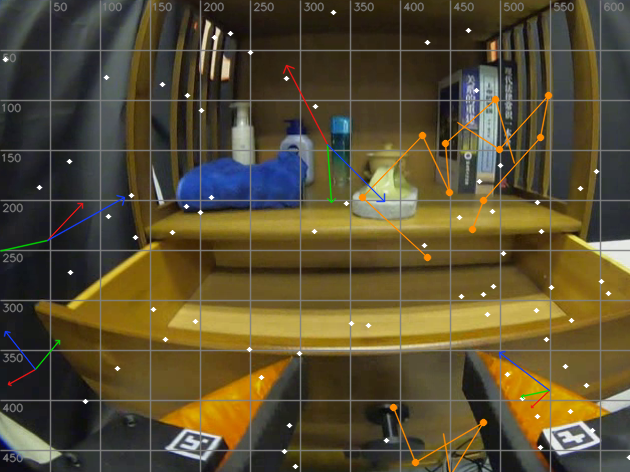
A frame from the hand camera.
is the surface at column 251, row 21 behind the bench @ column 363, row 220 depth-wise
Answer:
Yes
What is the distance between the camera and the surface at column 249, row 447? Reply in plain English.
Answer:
About 7.7 centimetres from the camera.
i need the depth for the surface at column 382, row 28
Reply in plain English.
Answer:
About 52.0 centimetres from the camera.
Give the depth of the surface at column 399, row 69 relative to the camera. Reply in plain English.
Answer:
The camera is 57.7 centimetres from the surface at column 399, row 69.
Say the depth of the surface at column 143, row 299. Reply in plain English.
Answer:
Close to 31.9 centimetres.
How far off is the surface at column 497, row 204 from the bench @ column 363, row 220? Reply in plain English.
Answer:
Around 21.4 centimetres.
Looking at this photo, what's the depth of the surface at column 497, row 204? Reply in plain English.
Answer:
It's roughly 41.4 centimetres from the lens.
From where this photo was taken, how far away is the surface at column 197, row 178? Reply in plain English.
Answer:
Somewhere near 40.2 centimetres.
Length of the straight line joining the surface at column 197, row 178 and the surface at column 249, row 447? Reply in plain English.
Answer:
I'd say 38.2 centimetres.
